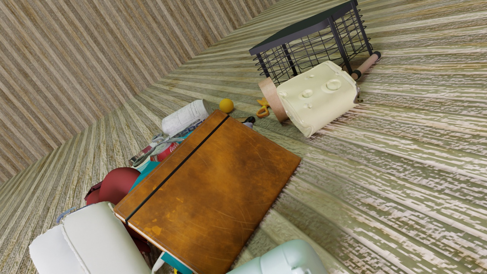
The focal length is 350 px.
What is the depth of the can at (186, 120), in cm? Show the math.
Edge pixels: (162, 130), (209, 105)
Physical size parallel to the image plane ≈ 14.9 cm
Size in the image = √((209 − 162)² + (130 − 105)²) = 53 px
Distance = focal length × physical size ÷ size in the image = 350 × 14.9 ÷ 53 = 98.4 cm
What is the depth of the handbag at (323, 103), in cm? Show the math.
Edge pixels: (287, 116), (349, 74)
Physical size parallel to the image plane ≈ 13.1 cm
Size in the image = √((349 − 287)² + (116 − 74)²) = 75 px
Distance = focal length × physical size ÷ size in the image = 350 × 13.1 ÷ 75 = 61.1 cm
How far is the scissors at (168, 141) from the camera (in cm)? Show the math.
Edge pixels: (128, 161), (202, 120)
Physical size parallel to the image plane ≈ 15.5 cm
Size in the image = √((202 − 128)² + (161 − 120)²) = 85 px
Distance = focal length × physical size ÷ size in the image = 350 × 15.5 ÷ 85 = 63.8 cm
